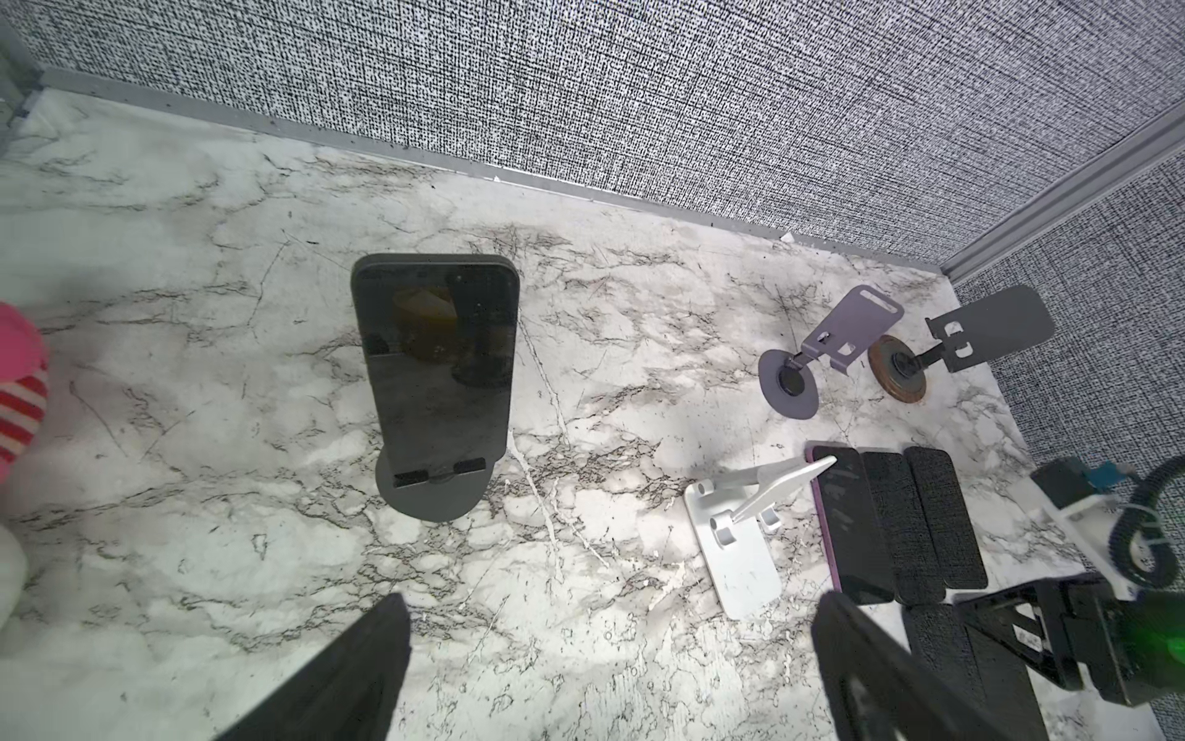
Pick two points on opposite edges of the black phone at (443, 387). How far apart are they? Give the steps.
True size: about 7.1 cm
Edges: (372, 387), (510, 388)
Size in pixels = sqrt((510 - 372)^2 + (388 - 387)^2) = 138 px
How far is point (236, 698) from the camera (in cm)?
24.0
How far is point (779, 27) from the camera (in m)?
0.406
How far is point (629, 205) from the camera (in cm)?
53.1
